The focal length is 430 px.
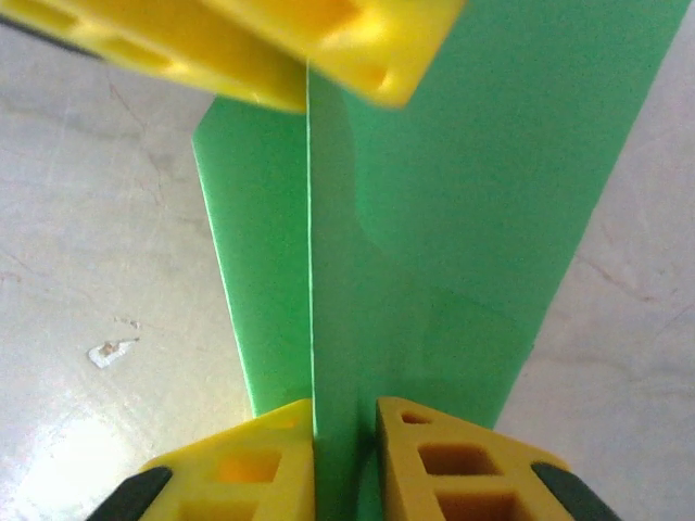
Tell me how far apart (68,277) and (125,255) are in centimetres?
1.4

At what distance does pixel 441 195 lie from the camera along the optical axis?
0.10 metres

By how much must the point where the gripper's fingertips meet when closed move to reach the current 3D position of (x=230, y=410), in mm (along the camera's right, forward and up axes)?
(-27, 4, 1)

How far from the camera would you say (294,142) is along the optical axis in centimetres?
10.7

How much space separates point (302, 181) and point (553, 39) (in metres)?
0.08

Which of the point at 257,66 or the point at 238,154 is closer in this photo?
the point at 257,66

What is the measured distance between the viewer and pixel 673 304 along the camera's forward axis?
10.4cm

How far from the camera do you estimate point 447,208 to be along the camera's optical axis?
104 mm

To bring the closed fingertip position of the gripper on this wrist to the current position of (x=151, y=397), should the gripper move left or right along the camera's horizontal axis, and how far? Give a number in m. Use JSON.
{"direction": "left", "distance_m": 0.045}

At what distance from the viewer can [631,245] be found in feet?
0.35

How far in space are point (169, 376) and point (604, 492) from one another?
0.335ft

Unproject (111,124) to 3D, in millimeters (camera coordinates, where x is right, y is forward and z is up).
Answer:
(-60, 110, 36)

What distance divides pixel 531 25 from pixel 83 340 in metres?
0.14

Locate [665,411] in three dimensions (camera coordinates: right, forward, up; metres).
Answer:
(0.075, 0.099, -0.035)

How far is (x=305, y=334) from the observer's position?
98 millimetres

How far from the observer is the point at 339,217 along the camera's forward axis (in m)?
0.10

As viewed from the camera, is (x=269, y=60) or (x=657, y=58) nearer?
(x=269, y=60)

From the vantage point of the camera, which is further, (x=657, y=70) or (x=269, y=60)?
(x=657, y=70)

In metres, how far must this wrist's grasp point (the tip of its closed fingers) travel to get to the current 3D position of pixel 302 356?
0.02

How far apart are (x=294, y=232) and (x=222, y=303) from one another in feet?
0.08

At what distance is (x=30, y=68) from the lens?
112 mm

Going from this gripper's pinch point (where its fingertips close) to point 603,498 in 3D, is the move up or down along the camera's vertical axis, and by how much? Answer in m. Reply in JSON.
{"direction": "down", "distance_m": 0.018}

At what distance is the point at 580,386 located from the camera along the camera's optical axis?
3.91 inches

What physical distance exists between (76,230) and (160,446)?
5.6 centimetres

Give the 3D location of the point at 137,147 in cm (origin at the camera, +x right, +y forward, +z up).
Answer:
(-5.3, 10.9, 2.9)
